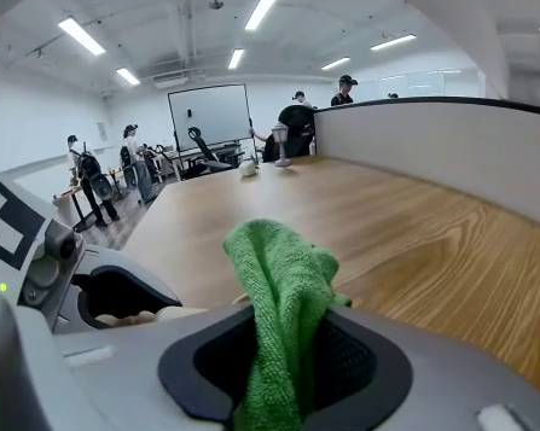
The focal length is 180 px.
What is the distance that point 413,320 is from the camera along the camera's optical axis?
4.88 inches

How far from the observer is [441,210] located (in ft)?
0.901

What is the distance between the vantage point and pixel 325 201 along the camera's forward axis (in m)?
0.393

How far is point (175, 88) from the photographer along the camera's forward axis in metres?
4.240

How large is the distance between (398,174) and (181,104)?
9.474 feet

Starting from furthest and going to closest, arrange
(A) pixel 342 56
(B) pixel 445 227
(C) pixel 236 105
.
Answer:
1. (A) pixel 342 56
2. (C) pixel 236 105
3. (B) pixel 445 227

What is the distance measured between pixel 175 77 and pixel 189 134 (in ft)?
11.679

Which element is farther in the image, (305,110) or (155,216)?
(305,110)

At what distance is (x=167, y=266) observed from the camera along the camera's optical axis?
0.265 meters

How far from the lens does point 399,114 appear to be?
0.456 metres

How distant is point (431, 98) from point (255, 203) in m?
0.576

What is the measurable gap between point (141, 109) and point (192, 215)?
5863 mm

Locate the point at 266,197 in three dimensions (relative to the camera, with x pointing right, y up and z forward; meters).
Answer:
(-0.010, 0.047, 0.466)

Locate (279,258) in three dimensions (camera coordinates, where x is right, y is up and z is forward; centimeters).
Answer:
(0.5, -2.6, 10.7)

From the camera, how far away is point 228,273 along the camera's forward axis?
234 millimetres

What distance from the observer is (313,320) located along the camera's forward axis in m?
0.086

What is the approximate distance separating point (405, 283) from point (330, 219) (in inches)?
6.96

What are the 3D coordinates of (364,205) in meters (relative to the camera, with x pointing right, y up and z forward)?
(0.194, 0.020, 0.345)

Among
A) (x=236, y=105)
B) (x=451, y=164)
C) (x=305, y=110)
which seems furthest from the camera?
(x=236, y=105)

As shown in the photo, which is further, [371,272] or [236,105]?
[236,105]

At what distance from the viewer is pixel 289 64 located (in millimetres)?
4312

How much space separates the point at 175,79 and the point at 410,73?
6224 mm

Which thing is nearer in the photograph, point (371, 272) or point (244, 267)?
point (244, 267)
